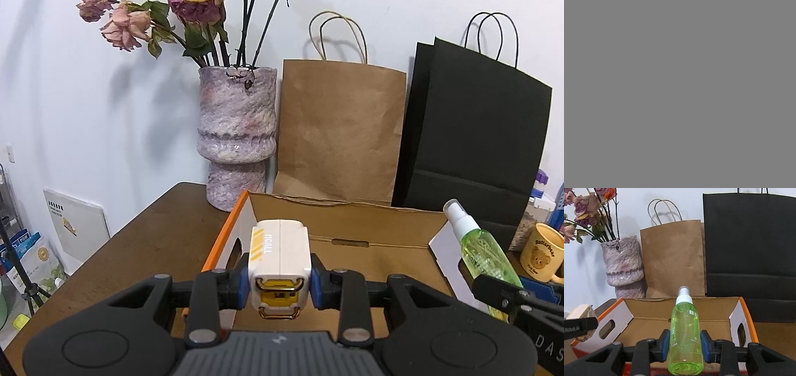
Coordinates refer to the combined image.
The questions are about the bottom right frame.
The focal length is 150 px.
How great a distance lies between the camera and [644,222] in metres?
0.505

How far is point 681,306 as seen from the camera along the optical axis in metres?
0.162

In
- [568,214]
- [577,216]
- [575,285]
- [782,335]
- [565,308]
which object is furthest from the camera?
[565,308]

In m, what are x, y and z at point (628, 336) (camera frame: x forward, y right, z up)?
(0.363, -0.135, -0.138)

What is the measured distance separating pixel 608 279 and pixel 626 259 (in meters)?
0.099

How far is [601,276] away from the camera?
65.4 cm

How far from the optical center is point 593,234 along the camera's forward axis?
1.456ft

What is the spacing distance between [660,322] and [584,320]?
0.938ft

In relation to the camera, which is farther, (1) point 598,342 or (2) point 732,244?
(2) point 732,244

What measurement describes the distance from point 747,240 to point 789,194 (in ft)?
0.821

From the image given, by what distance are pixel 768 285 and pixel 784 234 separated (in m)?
0.133

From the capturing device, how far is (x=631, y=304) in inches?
16.90

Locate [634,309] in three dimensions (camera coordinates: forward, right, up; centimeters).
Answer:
(43.2, -13.3, -7.8)

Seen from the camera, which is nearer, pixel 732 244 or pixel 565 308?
pixel 732 244

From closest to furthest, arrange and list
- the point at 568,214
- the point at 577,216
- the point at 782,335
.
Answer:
the point at 782,335, the point at 577,216, the point at 568,214

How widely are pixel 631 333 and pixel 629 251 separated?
0.242 metres

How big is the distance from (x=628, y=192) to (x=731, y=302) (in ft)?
1.680

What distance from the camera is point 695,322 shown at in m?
0.141

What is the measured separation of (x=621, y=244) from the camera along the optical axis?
433 millimetres

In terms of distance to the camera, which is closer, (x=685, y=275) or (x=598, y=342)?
(x=598, y=342)

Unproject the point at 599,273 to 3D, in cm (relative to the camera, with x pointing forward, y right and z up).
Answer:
(65.3, -37.3, 4.6)

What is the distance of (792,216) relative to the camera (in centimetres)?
26.2

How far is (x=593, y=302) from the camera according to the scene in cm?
73.9
